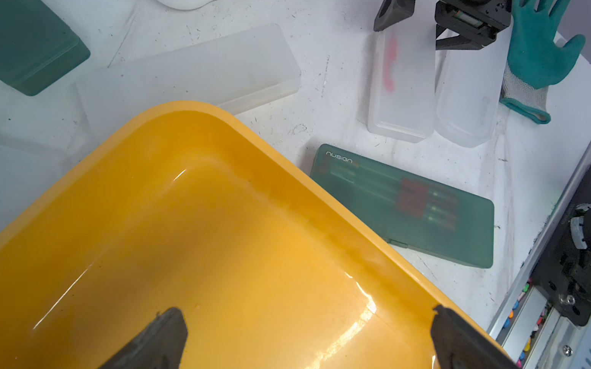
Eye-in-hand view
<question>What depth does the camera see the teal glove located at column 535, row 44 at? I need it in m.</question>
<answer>Roughly 0.330 m from the viewpoint.</answer>
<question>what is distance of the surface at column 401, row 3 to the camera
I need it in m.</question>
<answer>Around 0.228 m.</answer>
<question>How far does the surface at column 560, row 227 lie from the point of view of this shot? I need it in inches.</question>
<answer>It's roughly 11.3 in from the lens.</answer>
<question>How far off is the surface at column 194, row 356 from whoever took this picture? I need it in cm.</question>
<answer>Looks like 22.0 cm.</answer>
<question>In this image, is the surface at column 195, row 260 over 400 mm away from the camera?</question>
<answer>no</answer>
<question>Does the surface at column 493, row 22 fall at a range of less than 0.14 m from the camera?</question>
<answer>no</answer>
